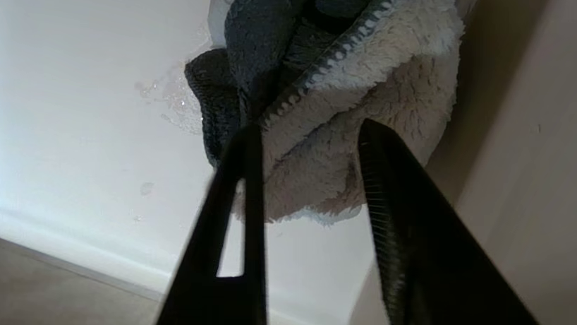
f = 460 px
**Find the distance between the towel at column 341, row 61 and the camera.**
0.126 m

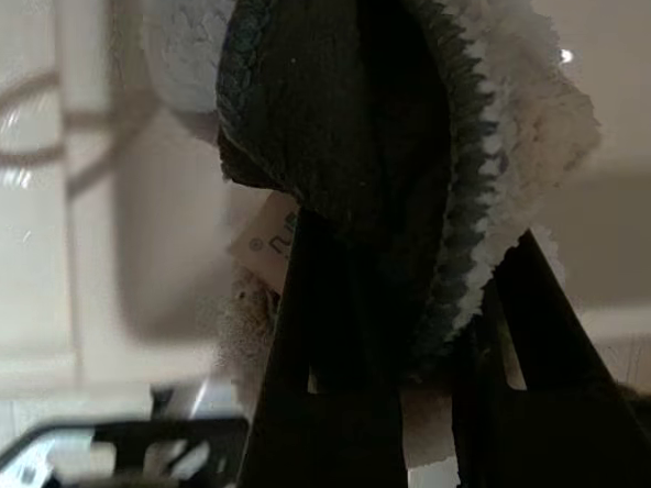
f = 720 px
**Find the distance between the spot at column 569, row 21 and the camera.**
0.367 m

